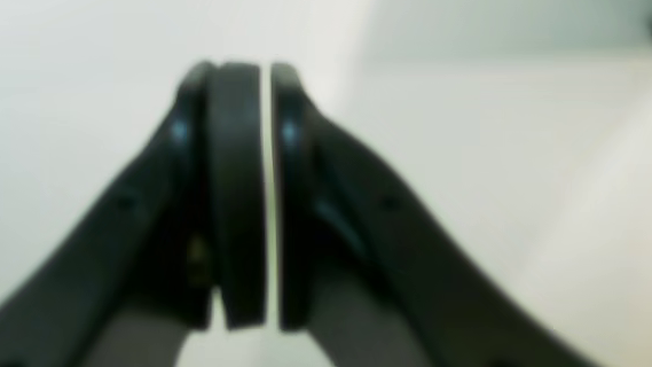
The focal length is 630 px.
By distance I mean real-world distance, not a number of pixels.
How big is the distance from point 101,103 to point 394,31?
141mm

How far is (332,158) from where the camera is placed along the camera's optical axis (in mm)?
92

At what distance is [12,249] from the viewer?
21.3 centimetres

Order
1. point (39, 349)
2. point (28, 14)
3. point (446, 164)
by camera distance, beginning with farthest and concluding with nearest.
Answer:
1. point (446, 164)
2. point (28, 14)
3. point (39, 349)

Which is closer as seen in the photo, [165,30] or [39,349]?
[39,349]

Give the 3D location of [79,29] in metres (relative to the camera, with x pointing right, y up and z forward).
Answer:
(-0.097, 0.061, 0.236)

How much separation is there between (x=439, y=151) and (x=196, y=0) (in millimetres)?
130

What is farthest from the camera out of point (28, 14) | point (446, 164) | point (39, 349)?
point (446, 164)

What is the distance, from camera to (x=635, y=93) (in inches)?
14.03

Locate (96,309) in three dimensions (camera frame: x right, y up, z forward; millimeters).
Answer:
(-24, -13, 65)

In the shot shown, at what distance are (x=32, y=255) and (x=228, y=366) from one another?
84 mm

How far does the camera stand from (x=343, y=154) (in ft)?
0.307

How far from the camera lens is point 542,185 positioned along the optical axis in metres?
0.320

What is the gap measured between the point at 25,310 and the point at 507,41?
0.990ft

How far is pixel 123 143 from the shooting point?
236 mm

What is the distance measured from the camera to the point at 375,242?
0.253 feet

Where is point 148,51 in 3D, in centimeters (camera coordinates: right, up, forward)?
(-7.2, 5.4, 24.7)

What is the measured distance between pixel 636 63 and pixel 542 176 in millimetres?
98

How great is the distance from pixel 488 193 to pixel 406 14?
0.093 metres

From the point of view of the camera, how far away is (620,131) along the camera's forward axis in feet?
1.141

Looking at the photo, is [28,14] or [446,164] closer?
[28,14]

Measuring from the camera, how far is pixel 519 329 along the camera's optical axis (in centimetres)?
6.6

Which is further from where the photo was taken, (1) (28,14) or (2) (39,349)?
(1) (28,14)
